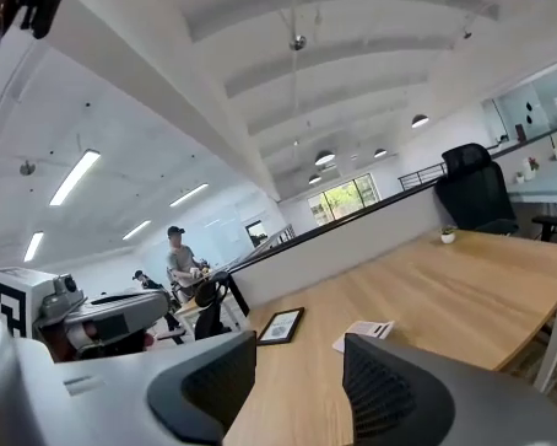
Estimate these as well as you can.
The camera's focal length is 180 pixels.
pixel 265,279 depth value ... 40.1 inches
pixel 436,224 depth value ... 35.0 inches
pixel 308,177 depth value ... 257.0 inches
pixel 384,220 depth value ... 36.8 inches
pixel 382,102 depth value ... 187.1 inches
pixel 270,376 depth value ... 16.6 inches
